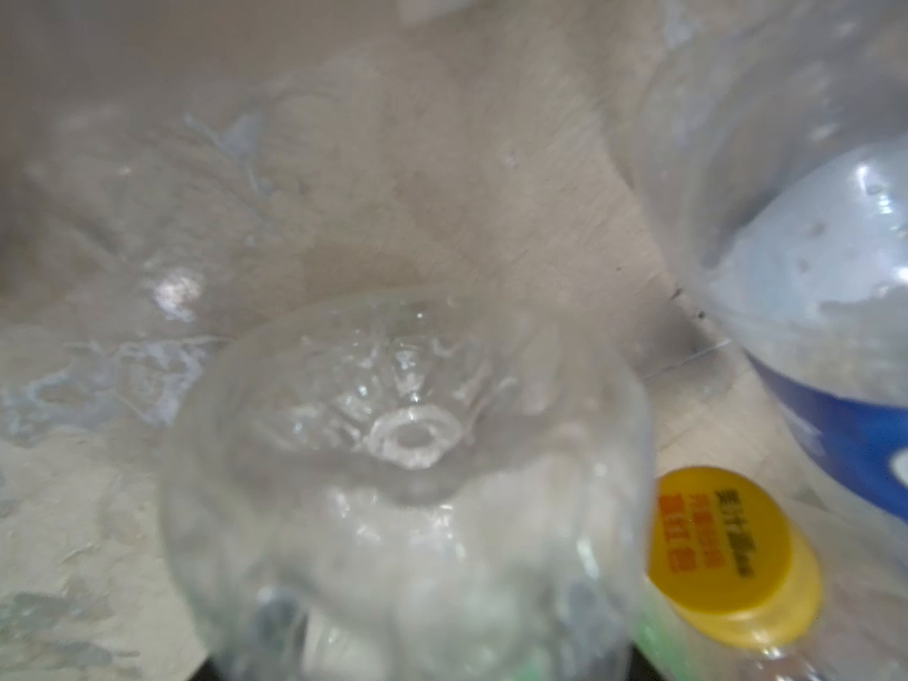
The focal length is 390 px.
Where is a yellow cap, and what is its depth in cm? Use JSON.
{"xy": [734, 564], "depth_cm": 8.1}
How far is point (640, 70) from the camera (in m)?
0.077
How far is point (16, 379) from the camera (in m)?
0.080
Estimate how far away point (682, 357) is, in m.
0.106
